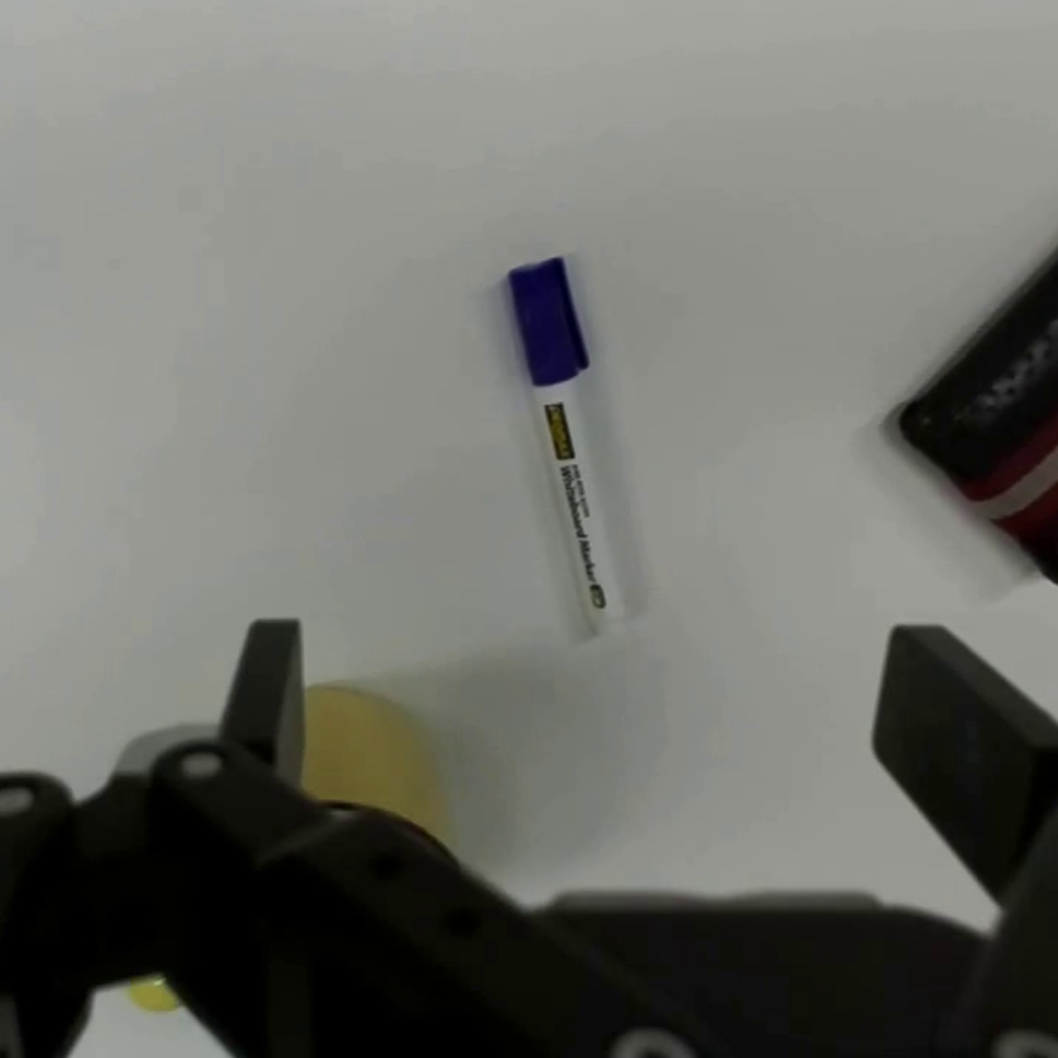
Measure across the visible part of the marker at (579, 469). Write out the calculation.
Actual span ≈ 12.9 cm
Edges: (536, 263), (612, 627)
Span in the image = √((612 − 536)² + (627 − 263)²) = 372 px
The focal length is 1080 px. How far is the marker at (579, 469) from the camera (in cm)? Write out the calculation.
Depth = focal length × actual span ÷ span in the image = 1080 × 12.9 ÷ 372 = 37.5 cm
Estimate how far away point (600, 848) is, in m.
0.43
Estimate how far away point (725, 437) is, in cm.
37.2
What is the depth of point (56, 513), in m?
0.37
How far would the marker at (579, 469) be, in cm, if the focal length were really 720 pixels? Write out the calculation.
Depth = focal length × actual span ÷ span in the image = 720 × 12.9 ÷ 372 = 25.0 cm
